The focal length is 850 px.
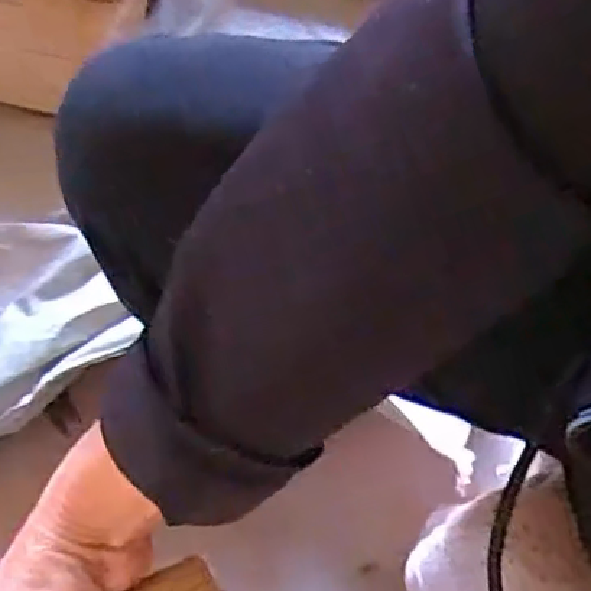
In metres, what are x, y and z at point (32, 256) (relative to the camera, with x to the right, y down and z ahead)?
(-0.233, -0.034, 0.734)

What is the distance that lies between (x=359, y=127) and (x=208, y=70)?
80 millimetres

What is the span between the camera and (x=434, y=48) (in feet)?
0.870

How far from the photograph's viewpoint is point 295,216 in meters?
0.302

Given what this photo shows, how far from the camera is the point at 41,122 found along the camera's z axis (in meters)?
0.829

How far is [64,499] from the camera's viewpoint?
35.9 centimetres

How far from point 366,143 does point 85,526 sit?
0.203 meters

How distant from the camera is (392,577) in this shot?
72.3 cm

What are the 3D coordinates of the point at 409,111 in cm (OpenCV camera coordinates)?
(3.7, -6.0, 27.6)

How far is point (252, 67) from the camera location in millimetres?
336

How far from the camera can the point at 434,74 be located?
267mm

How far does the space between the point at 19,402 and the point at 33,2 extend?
380mm

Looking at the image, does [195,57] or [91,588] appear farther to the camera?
[91,588]

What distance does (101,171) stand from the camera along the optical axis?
13.42 inches

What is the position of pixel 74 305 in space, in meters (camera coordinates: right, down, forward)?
(-0.178, 0.008, 0.674)

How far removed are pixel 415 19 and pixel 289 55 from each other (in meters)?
0.087

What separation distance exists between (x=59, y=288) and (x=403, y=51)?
0.516 meters

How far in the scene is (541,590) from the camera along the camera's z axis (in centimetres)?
44.7

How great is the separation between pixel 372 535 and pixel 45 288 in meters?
0.338
